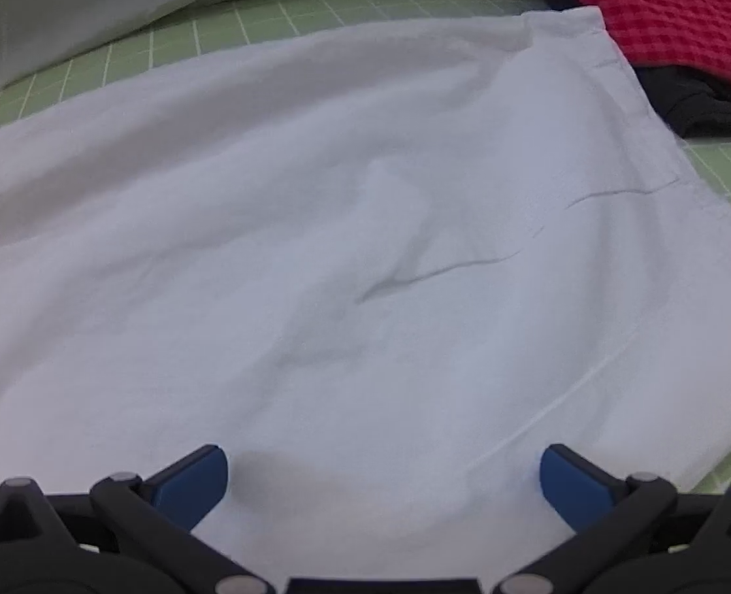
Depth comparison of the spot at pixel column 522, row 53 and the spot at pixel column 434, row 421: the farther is the spot at pixel column 522, row 53.
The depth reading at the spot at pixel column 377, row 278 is 0.188 m.
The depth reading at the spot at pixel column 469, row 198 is 0.219 m.
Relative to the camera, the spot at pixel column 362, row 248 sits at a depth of 0.197 m.
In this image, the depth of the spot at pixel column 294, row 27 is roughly 0.339 m.
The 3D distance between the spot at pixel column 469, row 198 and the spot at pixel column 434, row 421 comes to 0.108 m.
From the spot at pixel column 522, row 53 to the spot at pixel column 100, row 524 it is 0.344 m.
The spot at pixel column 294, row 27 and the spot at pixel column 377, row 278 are 0.264 m apart.
